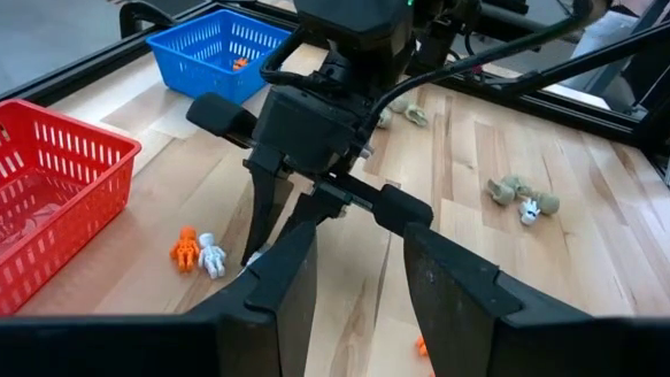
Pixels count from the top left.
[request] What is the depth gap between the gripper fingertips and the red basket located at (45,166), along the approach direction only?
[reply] In the pointing direction, the distance still to close between the jaws and the red basket is 19 cm.
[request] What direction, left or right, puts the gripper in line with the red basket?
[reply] To line up with the red basket, the gripper must shift left.
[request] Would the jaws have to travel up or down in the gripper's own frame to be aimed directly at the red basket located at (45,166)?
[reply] For pointing at the red basket located at (45,166), the required vertical shift in the gripper's frame is down.
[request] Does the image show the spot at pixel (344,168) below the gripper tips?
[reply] No.
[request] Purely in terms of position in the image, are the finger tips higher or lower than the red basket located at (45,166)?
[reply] The finger tips are lower in the image.
